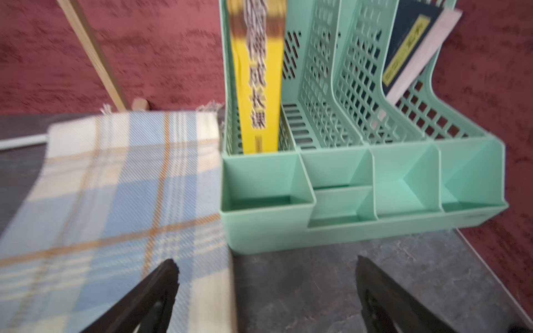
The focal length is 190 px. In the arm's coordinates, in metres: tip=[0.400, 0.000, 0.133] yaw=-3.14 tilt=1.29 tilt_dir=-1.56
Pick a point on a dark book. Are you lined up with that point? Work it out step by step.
Dark book: at (424, 23)
Where the gripper would land if lowered straight down: (265, 321)
Error right in the image ~ 0.231 m
Error up in the image ~ 0.293 m
Image right, in the arm's axes = (cos(yaw), sin(yaw)) = (cos(-3.14), sin(-3.14)) = (-1.000, -0.002)
Image up, in the arm's axes = (-sin(yaw), cos(yaw)) = (0.002, -1.000)
Move = error right * image right + error up * image up = 0.231 * (-1.000, -0.002) + 0.293 * (0.002, -1.000) = (-0.230, -0.293) m
New position = tip + move = (0.400, 0.000) + (-0.230, -0.293) = (0.170, -0.293) m
Distance to move = sqrt((-0.230)**2 + (-0.293)**2) = 0.372 m
Lined up (within 0.02 m)? 0.372 >= 0.02, so no
